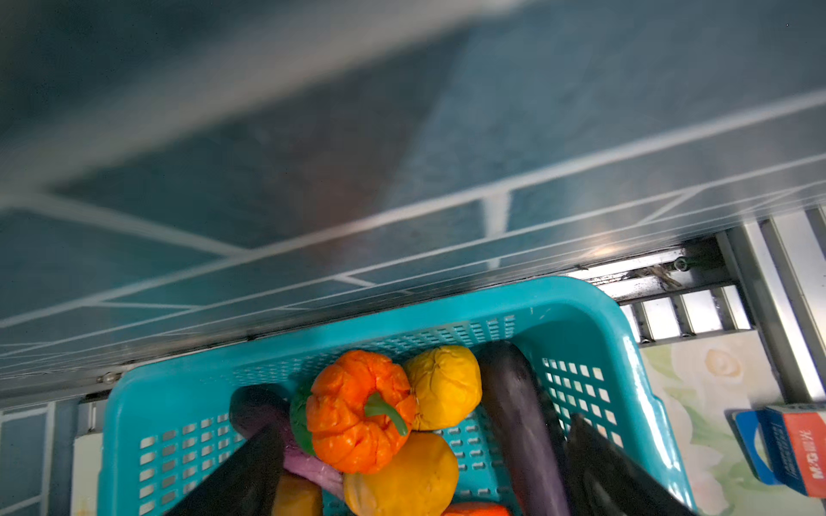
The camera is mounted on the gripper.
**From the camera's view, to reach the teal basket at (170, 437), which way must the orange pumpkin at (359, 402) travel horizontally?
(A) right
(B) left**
(B) left

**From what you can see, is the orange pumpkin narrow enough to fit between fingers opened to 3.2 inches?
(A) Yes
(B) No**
(A) Yes

